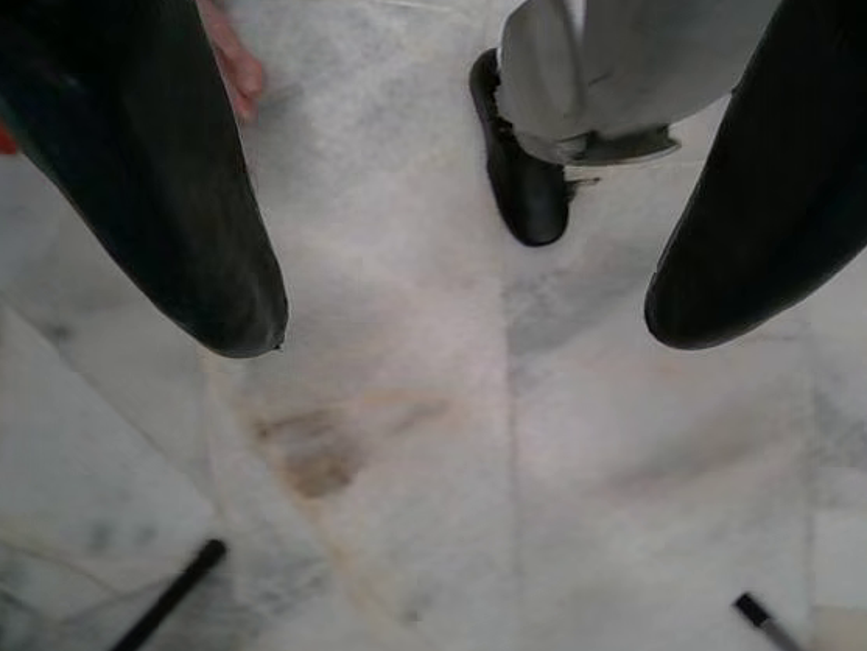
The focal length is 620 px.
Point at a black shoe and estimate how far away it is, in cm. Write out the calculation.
Position in the image: (519, 178)
Edges: (468, 85), (559, 238)
Span in pixels = √((559 - 468)² + (238 - 85)²) = 178 px
Physical span ≈ 16.4 cm
Depth = focal length × physical span / span in pixels = 620 × 16.4 / 178 = 57.1 cm
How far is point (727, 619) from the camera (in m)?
0.656
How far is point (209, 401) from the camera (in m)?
0.628
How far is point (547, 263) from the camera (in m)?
0.613
